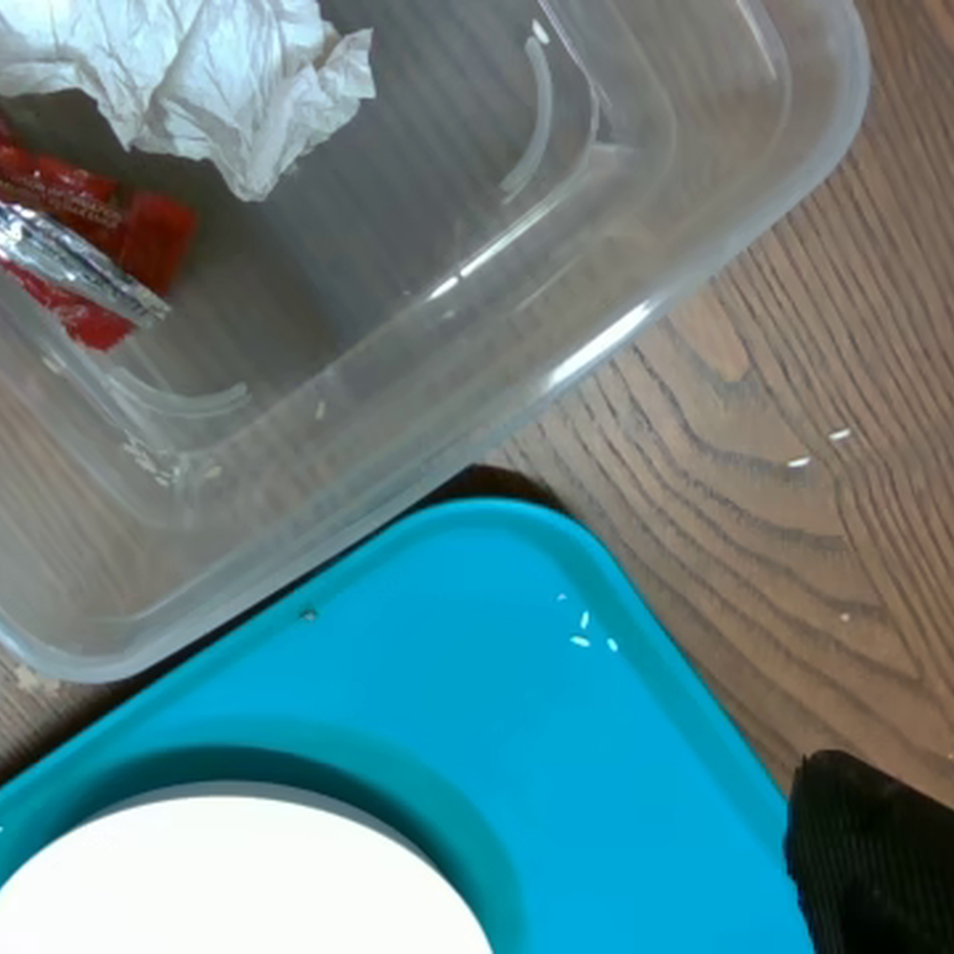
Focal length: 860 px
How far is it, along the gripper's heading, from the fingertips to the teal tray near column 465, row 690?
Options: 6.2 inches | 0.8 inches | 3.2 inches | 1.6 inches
6.2 inches
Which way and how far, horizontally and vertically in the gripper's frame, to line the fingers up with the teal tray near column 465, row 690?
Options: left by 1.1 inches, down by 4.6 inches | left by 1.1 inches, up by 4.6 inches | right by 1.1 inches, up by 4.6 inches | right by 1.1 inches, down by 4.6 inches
right by 1.1 inches, down by 4.6 inches
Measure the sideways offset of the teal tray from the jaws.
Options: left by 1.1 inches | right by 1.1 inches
right by 1.1 inches
